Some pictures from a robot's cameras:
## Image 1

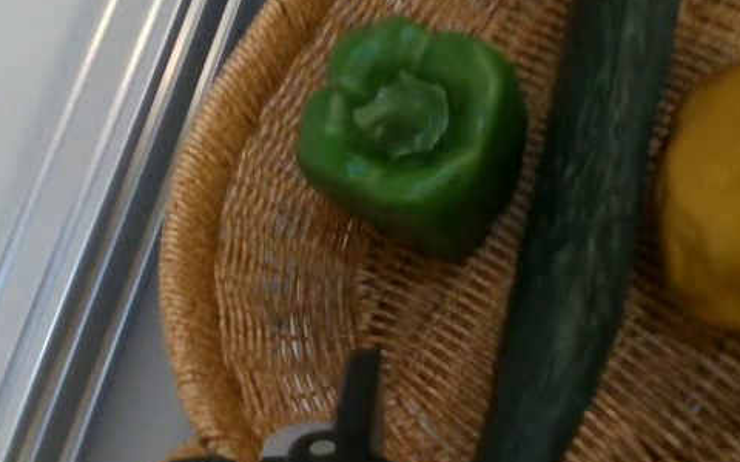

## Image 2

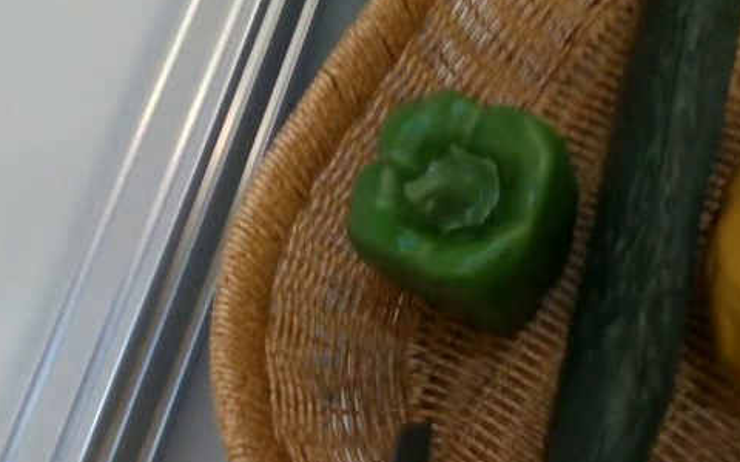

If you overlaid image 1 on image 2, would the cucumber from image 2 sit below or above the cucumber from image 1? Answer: Below
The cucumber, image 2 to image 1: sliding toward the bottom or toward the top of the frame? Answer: Toward the top
